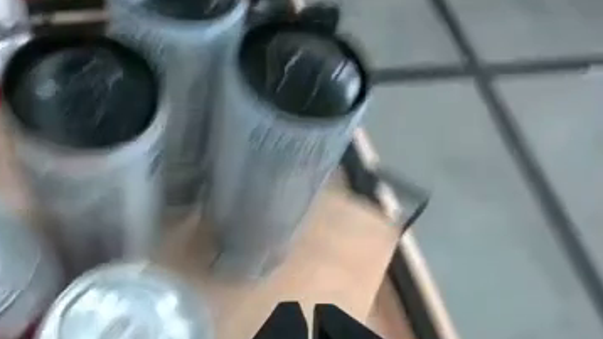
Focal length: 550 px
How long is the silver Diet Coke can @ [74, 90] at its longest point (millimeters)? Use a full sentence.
The estimate for the length of the silver Diet Coke can @ [74, 90] is 101 mm.
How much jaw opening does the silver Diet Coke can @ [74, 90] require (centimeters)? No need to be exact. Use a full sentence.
The width of the silver Diet Coke can @ [74, 90] is 5 cm.
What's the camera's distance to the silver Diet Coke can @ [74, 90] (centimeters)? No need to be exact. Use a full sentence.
The z-distance from the camera to the silver Diet Coke can @ [74, 90] is 18 cm.
